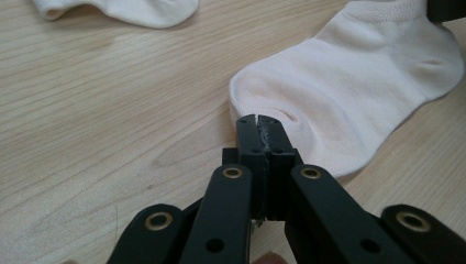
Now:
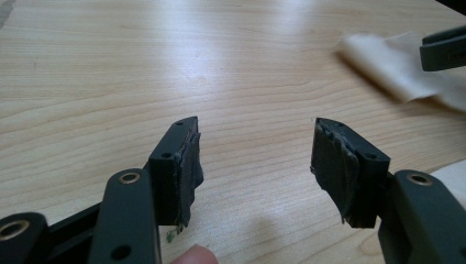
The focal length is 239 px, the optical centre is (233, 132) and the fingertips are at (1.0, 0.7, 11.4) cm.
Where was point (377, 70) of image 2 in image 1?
out of view
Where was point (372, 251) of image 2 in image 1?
[169, 160]
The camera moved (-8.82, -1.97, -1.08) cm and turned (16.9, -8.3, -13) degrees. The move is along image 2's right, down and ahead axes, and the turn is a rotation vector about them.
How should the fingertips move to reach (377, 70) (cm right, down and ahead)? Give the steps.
Match in image 1: out of view, so can't triangulate
Estimated depth ≈ 23.1 cm
Right of the camera ≈ 14.1 cm
Down from the camera ≈ -6.0 cm
Offset = (right, down, depth) − fingertips = (14.1, -6.0, 23.1) − (1.0, 0.7, 11.4) = (13.1, -6.7, 11.7) cm
Would the fingertips close on that exact spot? no
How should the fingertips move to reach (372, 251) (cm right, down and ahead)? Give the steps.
Match in image 1: (169, 160)
Lens distortion: small
Corrected for the turn = (169, 160) rotated by (-16.9, 8.3, 13) degrees = (189, 221)
Parallax in x = 189 − 372 = -183 px
Pixels from centre = 189 − 233 = -44 px
Depth = (focal length × move right − pixels from centre × move ahead) / parallax = (239 × (-8.82) − (-44) × (-1.08)) / (-183) = (-2107.98 − 47.52) / (-183) = -2155.5 / (-183) = 11.8 cm
Right of the camera = (x − centre x) × depth / focal length = (372 − 233) × 11.8 / 239 = 6.9 cm
Down from the camera = (y − centre y) × depth / focal length = (251 − 132) × 11.8 / 239 = 5.9 cm
Offset = (right, down, depth) − fingertips = (6.9, 5.9, 11.8) − (1.0, 0.7, 11.4) = (5.9, 5.2, 0.4) cm
Would the fingertips close on that exact spot? no
